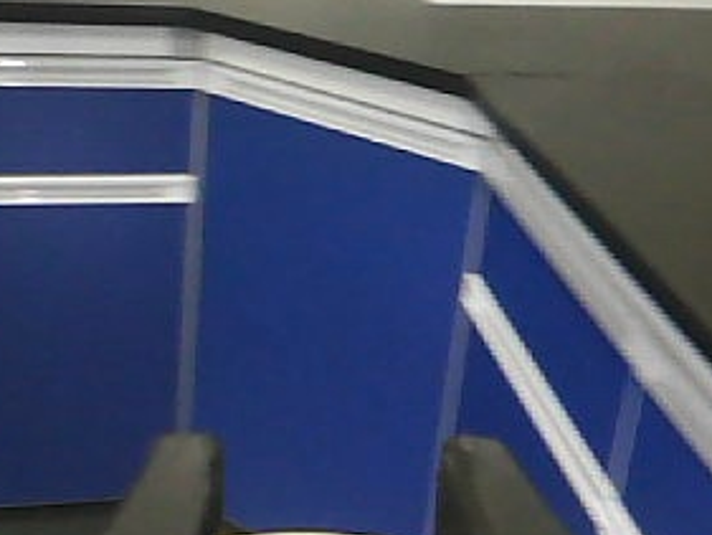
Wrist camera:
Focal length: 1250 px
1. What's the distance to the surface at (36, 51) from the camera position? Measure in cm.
136 cm
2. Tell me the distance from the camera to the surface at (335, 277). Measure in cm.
140 cm
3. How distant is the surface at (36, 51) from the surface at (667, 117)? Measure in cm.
68 cm
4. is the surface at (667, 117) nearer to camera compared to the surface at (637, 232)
nope
